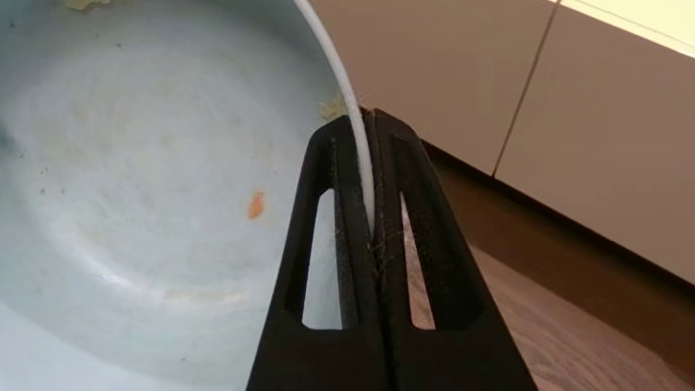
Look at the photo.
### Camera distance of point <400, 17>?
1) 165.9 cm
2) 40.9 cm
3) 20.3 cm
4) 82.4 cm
4

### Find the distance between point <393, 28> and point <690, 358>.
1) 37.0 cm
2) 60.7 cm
2

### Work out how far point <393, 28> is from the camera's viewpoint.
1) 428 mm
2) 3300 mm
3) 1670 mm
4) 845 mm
4

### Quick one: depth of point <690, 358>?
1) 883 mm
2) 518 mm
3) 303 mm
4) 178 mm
1

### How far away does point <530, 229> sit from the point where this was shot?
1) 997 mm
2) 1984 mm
1

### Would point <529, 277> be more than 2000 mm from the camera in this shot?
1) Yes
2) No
2

